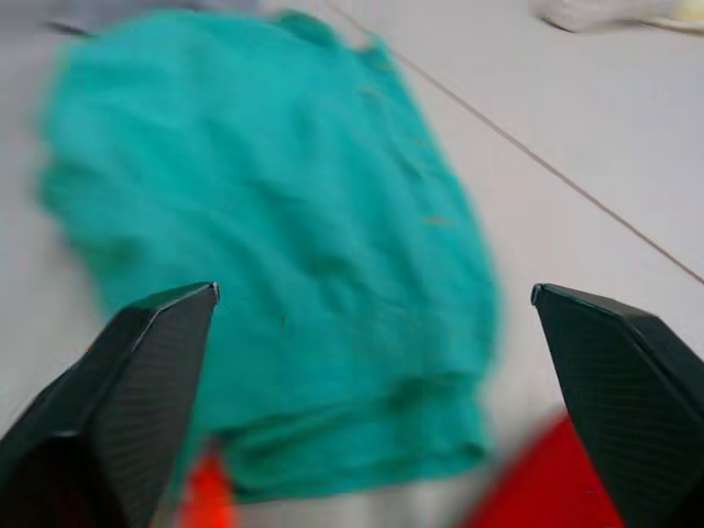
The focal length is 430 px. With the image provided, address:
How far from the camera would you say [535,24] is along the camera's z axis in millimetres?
466

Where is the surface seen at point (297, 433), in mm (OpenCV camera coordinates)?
(-19, 60, 150)

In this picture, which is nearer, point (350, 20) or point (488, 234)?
point (488, 234)

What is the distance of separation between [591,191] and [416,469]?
0.22 metres

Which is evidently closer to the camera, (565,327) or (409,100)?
(565,327)

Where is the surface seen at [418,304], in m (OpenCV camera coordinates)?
(0.028, 0.018, 0.180)

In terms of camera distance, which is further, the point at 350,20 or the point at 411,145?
the point at 350,20

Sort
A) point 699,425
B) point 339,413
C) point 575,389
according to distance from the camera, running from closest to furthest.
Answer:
1. point 699,425
2. point 575,389
3. point 339,413

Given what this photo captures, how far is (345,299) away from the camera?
0.17 meters

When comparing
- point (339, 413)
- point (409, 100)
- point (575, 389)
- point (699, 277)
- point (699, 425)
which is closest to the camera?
point (699, 425)

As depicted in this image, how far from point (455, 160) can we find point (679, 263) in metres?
0.14

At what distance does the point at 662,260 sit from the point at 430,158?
14.6 centimetres

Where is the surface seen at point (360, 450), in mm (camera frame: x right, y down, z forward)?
(3, 68, 154)

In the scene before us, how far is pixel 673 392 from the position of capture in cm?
5.9

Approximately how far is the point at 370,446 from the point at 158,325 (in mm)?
109

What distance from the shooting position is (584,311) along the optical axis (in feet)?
0.26

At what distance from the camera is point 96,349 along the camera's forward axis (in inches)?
2.51

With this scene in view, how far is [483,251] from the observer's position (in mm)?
224

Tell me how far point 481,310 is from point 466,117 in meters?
0.19

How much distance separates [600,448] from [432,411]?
0.09 m

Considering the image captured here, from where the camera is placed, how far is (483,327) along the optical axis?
0.19 m

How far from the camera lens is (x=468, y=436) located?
160 mm

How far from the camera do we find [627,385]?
6.8 centimetres
